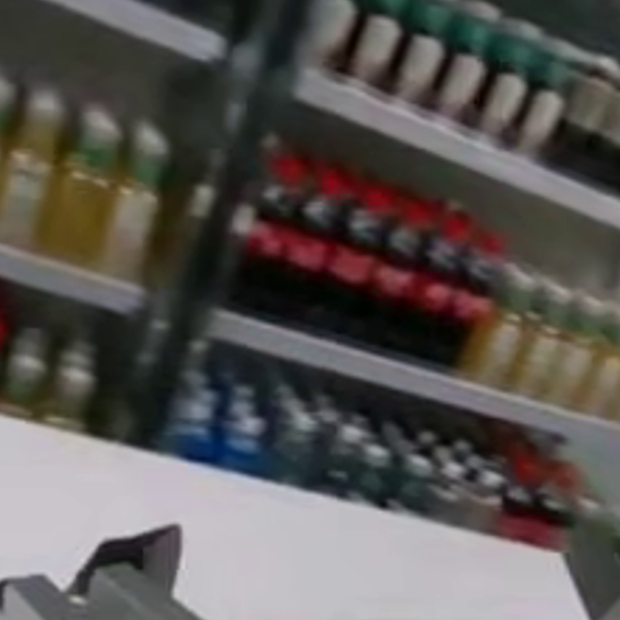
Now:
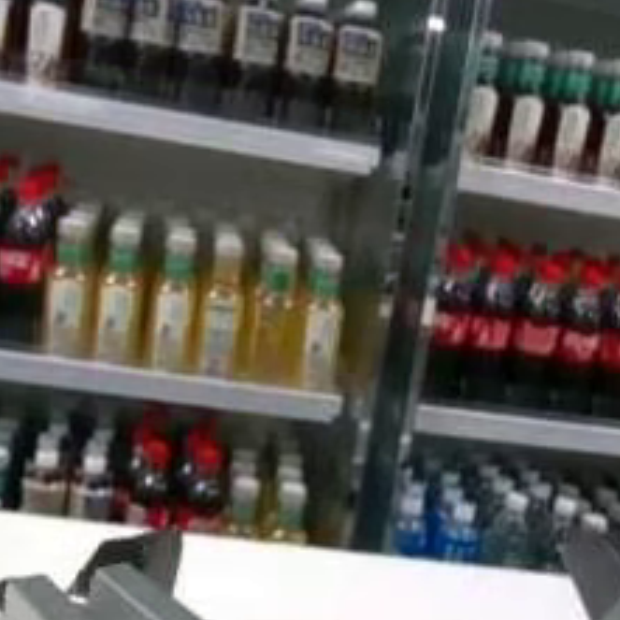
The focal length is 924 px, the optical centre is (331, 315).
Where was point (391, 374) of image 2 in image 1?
[197, 275]
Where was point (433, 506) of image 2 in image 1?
[221, 416]
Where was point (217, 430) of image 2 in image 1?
[5, 304]
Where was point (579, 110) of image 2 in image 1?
[431, 43]
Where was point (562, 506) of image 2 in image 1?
[348, 434]
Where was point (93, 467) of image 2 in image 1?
out of view
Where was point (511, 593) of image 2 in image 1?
[267, 502]
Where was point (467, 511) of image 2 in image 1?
[253, 426]
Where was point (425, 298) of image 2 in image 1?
[241, 204]
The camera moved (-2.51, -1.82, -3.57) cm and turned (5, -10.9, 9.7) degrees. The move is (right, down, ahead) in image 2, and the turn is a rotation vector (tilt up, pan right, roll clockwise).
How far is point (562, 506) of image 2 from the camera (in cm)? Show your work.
In image 1: (348, 434)
Lens distortion: small
With the camera's turn undone = (348, 434) rotated by (-5, 10.9, -9.7) degrees = (555, 501)
Shift in x = 555 − 562 = -7 px, too small to triangulate
Depth by eye ≈ 144.2 cm
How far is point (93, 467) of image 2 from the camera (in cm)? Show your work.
In image 1: out of view, so can't triangulate
Depth by eye ≈ 132.1 cm
